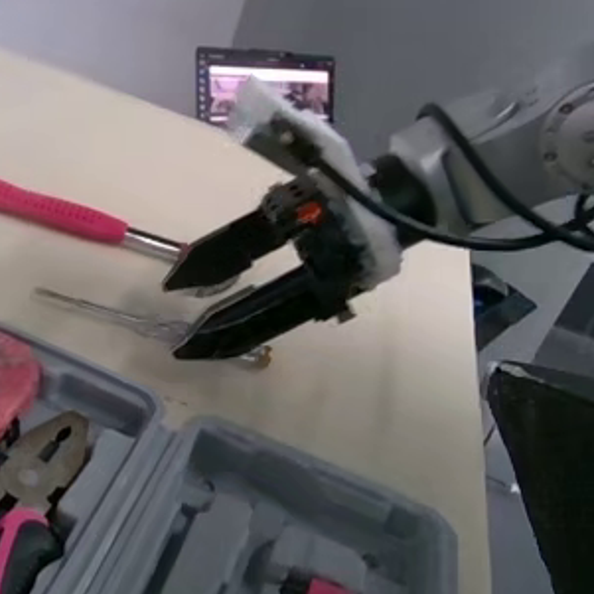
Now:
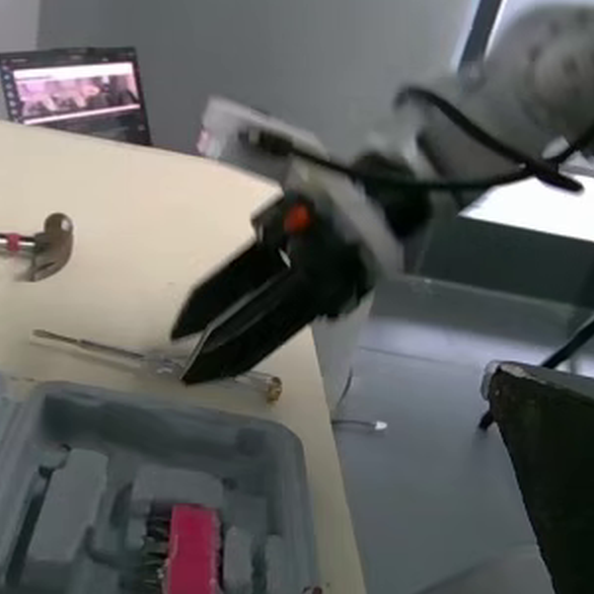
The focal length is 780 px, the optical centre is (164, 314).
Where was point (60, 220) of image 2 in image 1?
hidden
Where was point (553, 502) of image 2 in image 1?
on the gripper
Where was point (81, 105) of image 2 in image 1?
hidden
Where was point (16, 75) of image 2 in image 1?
[211, 71]
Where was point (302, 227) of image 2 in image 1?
moved
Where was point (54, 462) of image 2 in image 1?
[198, 503]
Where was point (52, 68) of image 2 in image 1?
[248, 67]
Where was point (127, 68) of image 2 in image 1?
[322, 77]
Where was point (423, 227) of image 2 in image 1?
moved
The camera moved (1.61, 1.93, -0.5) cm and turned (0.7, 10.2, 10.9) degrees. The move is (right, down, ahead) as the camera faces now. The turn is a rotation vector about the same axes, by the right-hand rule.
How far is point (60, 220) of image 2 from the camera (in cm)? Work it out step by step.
Match in image 1: hidden, so can't triangulate
Depth by eye ≈ 50.2 cm
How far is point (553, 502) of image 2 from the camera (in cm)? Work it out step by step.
Match in image 1: it moves with the camera, so can't triangulate
Depth by eye ≈ 8.7 cm
